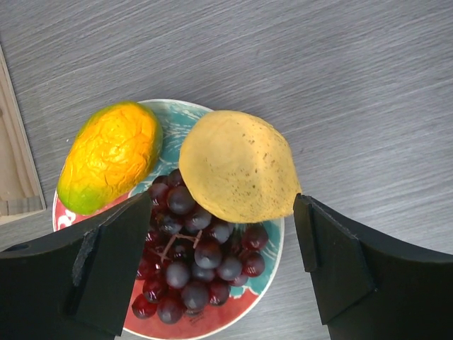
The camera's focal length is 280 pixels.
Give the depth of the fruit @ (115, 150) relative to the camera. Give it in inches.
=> Approximately 7.8 inches.
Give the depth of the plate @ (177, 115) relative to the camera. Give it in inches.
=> Approximately 9.5 inches.
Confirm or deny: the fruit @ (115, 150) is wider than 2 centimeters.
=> yes
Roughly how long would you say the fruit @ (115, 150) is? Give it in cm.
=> Maybe 10.5 centimeters.
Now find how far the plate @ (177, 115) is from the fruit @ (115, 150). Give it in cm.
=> approx 6.6 centimeters
